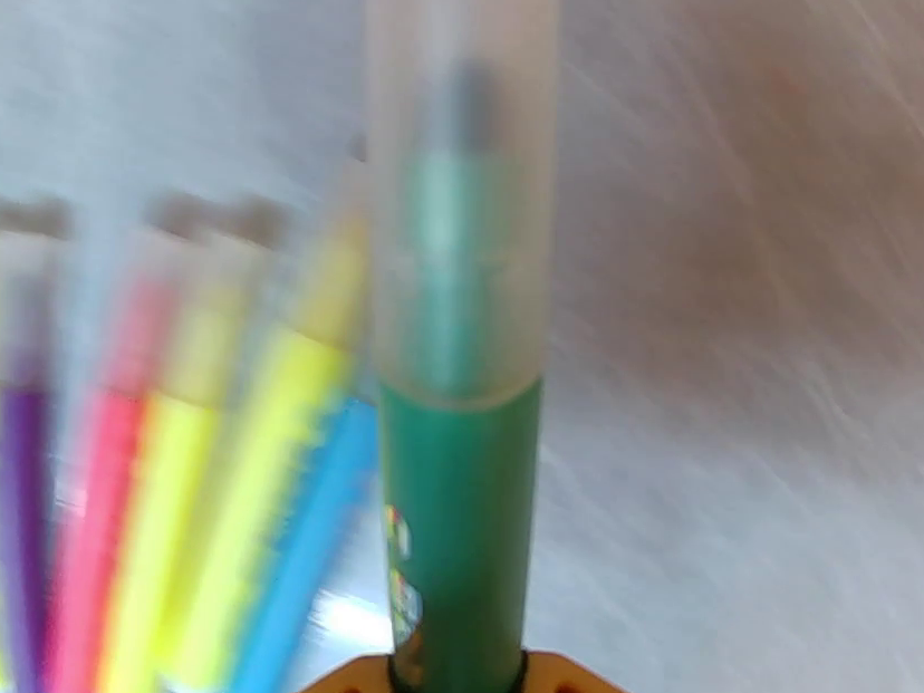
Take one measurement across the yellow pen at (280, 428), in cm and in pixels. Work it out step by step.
True span ≈ 1.8 cm
Endpoints: (239, 412), (316, 443)
Apparent span = √((316 − 239)² + (443 − 412)²) = 83 px
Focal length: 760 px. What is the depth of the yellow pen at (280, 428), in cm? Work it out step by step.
Depth = focal length × true span ÷ apparent span = 760 × 1.8 ÷ 83 = 16.5 cm
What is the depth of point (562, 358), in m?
0.158
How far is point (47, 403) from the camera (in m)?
0.162
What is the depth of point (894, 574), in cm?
16.0
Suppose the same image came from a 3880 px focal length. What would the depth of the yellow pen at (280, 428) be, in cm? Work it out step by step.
Depth = focal length × true span ÷ apparent span = 3880 × 1.8 ÷ 83 = 84.1 cm
